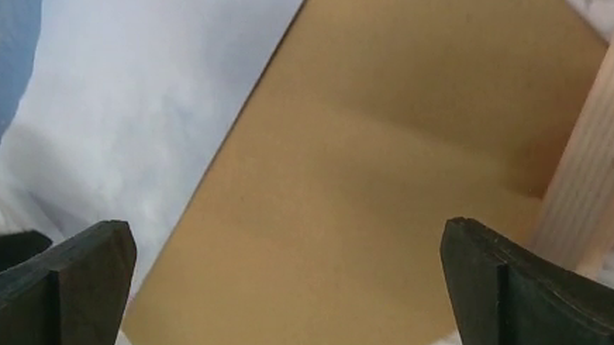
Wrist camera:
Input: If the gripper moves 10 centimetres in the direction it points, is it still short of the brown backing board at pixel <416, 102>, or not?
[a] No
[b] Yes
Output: [a] No
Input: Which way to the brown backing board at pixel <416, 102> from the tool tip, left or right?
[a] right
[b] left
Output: [a] right
